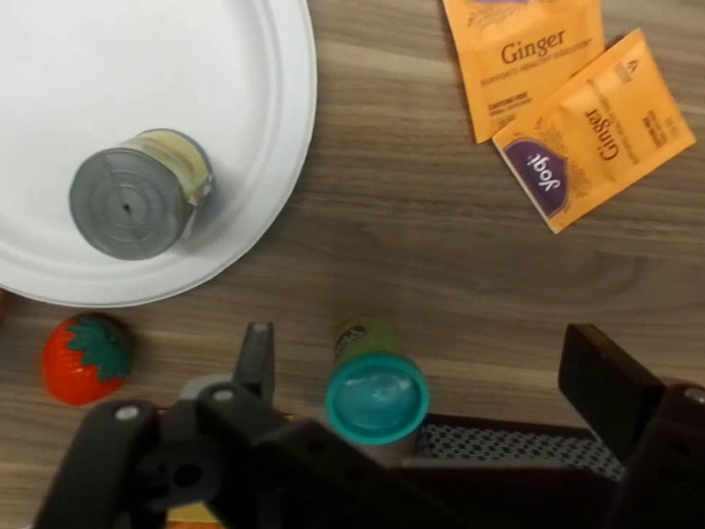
**Let me check the distance from the plate at pixel (1, 87) to the can at pixel (141, 186). Answer in a sentence.**
The vector from the plate at pixel (1, 87) to the can at pixel (141, 186) has a length of 10.6 centimeters.

**Which is more close to camera, the can at pixel (141, 186) or the plate? Answer in a sentence.**
Measured from the camera, the closer of the can at pixel (141, 186) and the plate is the can.

**Planning a pinch grasp: is the can at pixel (141, 186) narrower than the 11 centimeters finger gap? (Y/N)**
Y.

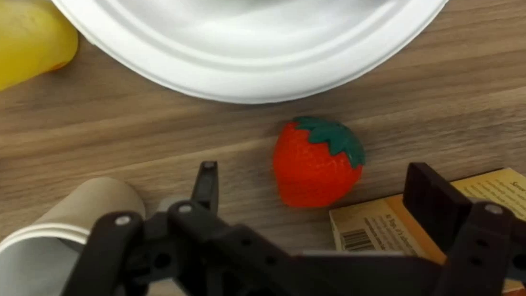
**Planning a pinch grasp: is the strawberry toy narrower than the 2.5 centimeters finger gap? (Y/N)**
N.

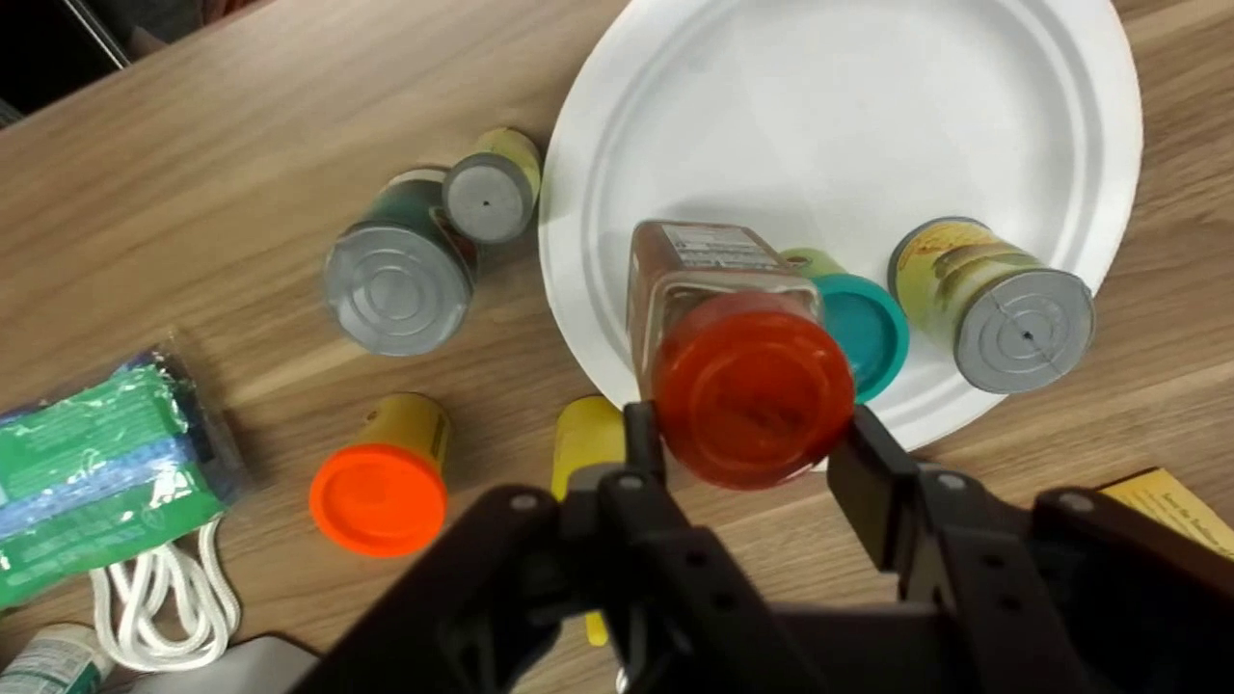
**Planning a pinch grasp: is the lid at pixel (379, 490) narrower than the 9 centimeters finger gap? (Y/N)**
Y.

